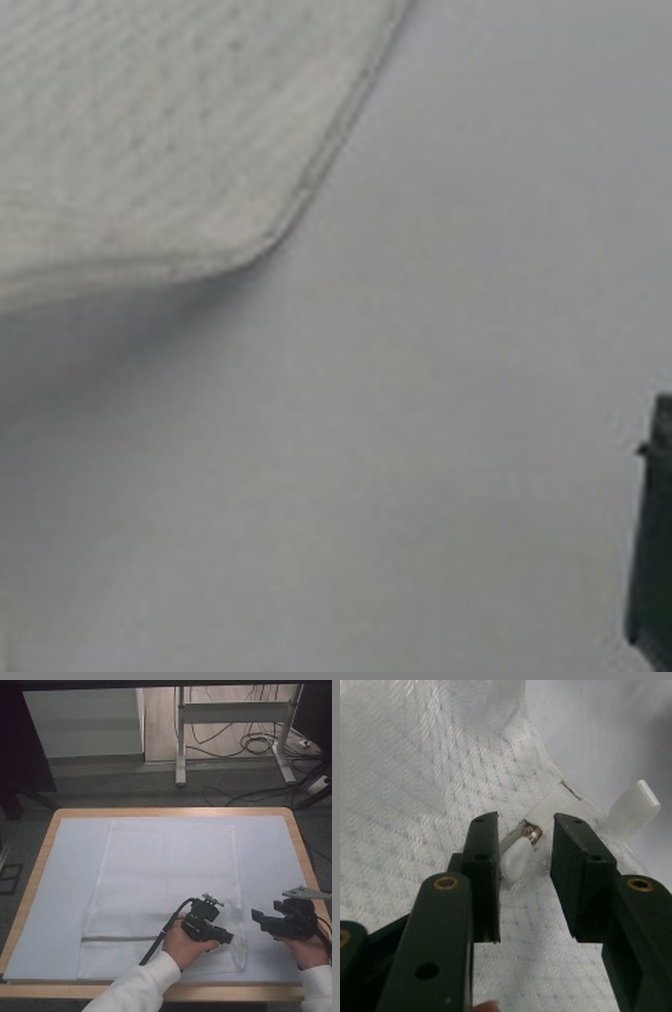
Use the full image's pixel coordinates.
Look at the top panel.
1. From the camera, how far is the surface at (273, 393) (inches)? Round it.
About 7 inches.
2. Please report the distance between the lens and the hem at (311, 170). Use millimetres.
About 200 millimetres.
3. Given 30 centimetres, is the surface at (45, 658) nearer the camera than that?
Yes.
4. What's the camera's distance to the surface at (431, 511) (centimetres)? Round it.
About 17 centimetres.
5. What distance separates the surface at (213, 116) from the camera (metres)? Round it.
About 0.21 metres.
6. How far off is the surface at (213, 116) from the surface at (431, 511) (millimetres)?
About 82 millimetres.
